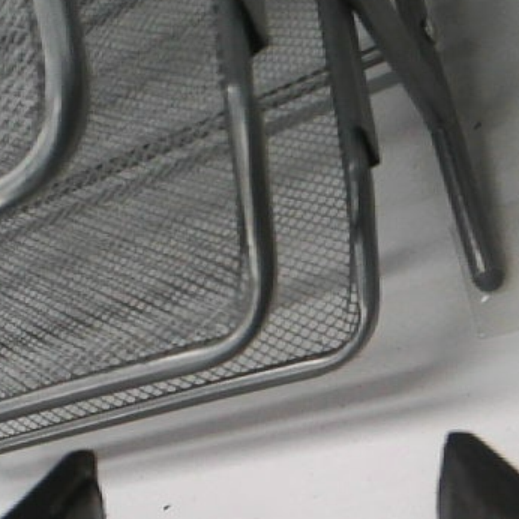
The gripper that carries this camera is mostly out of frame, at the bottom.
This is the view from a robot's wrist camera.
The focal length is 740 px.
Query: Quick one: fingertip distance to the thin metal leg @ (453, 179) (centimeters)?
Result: 16.4 cm.
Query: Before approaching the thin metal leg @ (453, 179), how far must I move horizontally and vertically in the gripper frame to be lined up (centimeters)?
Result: Right by 6.1 cm, up by 2.0 cm.
